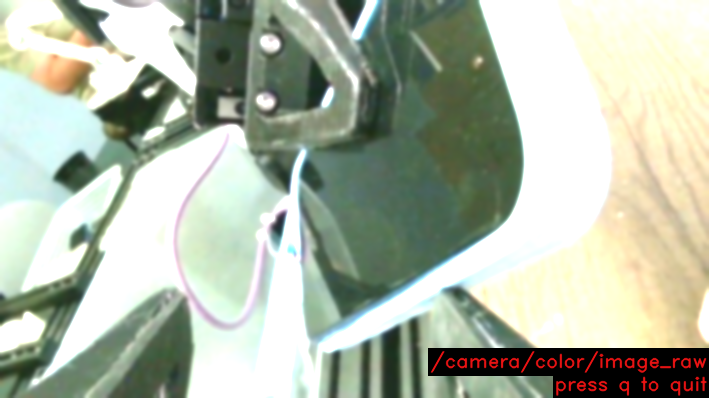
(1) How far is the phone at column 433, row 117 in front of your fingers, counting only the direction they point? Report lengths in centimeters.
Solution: 1.8 cm forward.
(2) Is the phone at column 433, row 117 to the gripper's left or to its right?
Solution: Right, I think.
